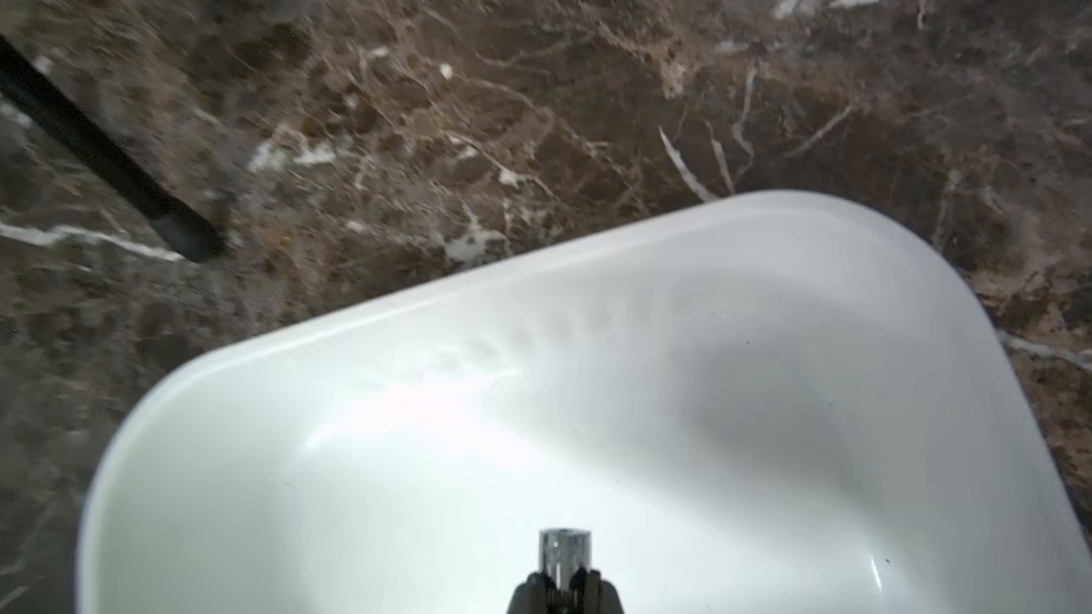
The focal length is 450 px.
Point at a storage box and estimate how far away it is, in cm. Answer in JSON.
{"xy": [411, 302], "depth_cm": 13.7}
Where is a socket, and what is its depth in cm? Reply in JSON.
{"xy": [565, 549], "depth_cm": 9.8}
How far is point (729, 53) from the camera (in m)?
0.20
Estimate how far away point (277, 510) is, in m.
0.17
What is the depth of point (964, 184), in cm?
17.4
